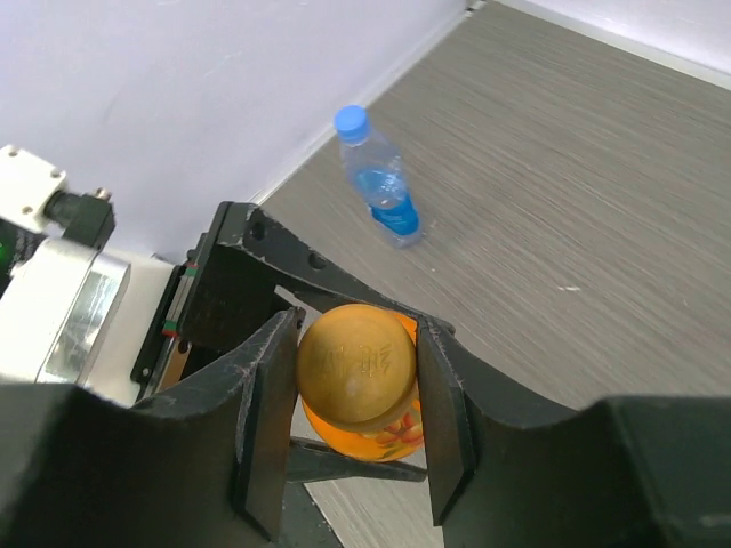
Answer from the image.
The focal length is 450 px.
Input: What width must the gripper clear to close on the amber cap at (x=356, y=356)?
Output: 3.6 cm
Input: What width must the gripper clear to close on the blue cap at (x=351, y=119)?
Output: 3.2 cm
Input: distance camera the amber cap at (x=356, y=356)
Output: 13.5 cm
Input: How much is the distance from the amber cap at (x=356, y=356) to the blue cap at (x=351, y=119)?
Output: 32.8 cm
Input: Give me the range from the camera to the blue cap at (x=351, y=119).
Output: 41.6 cm
